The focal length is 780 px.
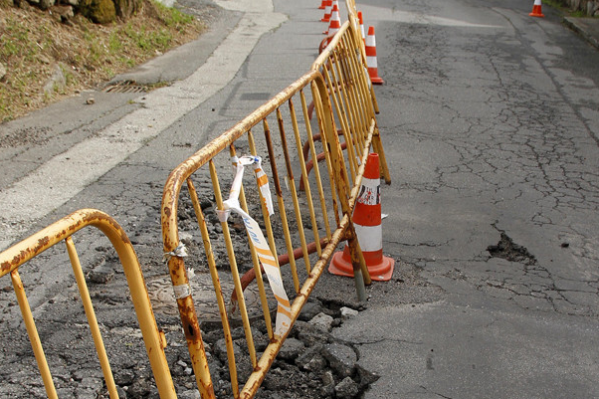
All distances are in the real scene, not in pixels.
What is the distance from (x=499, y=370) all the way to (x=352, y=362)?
0.76m

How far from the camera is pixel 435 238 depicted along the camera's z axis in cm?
590

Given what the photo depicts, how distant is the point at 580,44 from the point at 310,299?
12220 mm

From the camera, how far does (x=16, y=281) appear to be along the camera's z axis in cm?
209

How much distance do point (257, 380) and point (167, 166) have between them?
414cm

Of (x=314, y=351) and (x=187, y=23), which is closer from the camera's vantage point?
(x=314, y=351)

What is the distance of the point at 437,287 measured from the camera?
16.5 ft

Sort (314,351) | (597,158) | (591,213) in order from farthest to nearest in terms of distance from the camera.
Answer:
(597,158) → (591,213) → (314,351)

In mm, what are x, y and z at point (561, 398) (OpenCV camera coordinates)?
(1291, 979, 3809)

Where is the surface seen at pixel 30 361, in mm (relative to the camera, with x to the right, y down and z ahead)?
(-1345, 811, 3902)

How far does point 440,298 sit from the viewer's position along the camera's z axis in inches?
192

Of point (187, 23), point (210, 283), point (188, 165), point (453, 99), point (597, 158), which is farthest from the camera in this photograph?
point (187, 23)

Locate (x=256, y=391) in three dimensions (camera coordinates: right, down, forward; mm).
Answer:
(-192, 852, 3450)

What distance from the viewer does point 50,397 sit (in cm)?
216

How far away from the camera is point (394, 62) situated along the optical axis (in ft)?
40.8

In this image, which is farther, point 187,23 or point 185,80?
point 187,23

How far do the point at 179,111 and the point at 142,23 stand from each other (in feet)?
15.9

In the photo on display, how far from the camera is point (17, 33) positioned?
10.3 m

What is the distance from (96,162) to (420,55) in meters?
7.36

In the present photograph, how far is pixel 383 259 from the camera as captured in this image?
532 cm

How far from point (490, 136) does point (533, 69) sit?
14.4 ft

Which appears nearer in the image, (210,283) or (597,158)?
(210,283)

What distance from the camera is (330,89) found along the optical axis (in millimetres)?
5203
